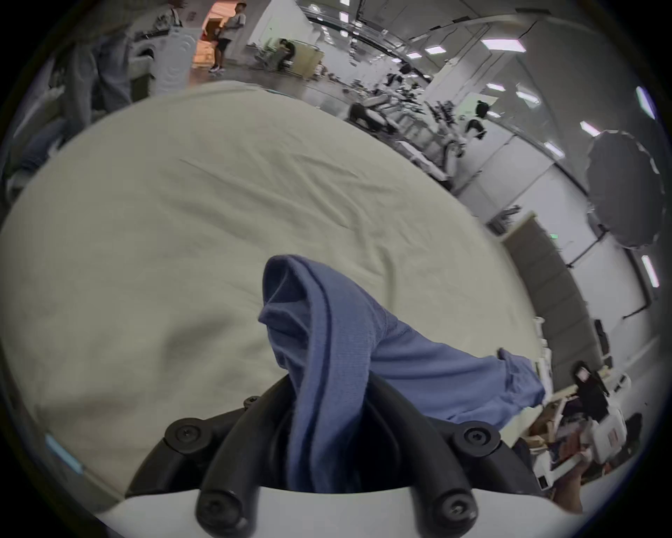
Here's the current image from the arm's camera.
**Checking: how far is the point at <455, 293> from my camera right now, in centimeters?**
about 36.1 cm

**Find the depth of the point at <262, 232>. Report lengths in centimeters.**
about 22.9 cm

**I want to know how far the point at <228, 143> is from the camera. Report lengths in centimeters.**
about 30.5 cm

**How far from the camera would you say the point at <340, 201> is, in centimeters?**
about 34.1 cm

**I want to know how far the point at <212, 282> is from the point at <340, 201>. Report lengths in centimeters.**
about 25.2 cm

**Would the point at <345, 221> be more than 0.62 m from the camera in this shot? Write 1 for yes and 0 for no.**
0

